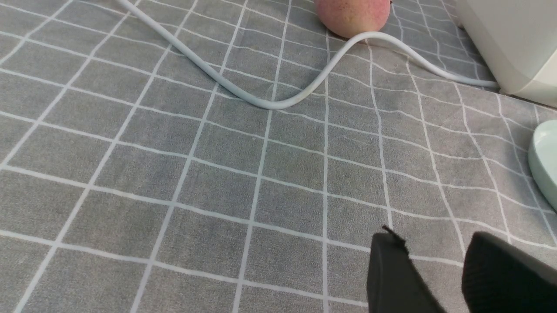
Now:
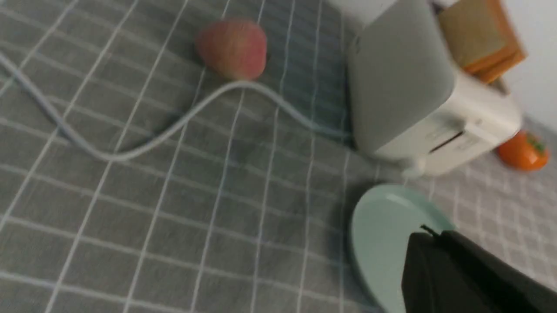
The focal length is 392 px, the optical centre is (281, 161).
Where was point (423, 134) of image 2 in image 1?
out of view
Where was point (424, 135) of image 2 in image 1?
out of view
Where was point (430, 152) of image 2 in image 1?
out of view
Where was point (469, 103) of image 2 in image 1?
out of view
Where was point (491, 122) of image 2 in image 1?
out of view
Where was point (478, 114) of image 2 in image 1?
out of view
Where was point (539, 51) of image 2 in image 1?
out of view
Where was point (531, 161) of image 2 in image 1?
out of view
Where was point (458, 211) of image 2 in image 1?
out of view
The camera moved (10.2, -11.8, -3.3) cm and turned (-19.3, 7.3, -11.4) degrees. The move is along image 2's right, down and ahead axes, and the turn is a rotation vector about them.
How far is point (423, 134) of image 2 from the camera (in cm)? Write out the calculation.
Match in image 1: out of view, so can't triangulate
Estimated depth ~ 42.5 cm
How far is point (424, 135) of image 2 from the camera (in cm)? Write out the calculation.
Match in image 1: out of view, so can't triangulate
Estimated depth ~ 42.6 cm
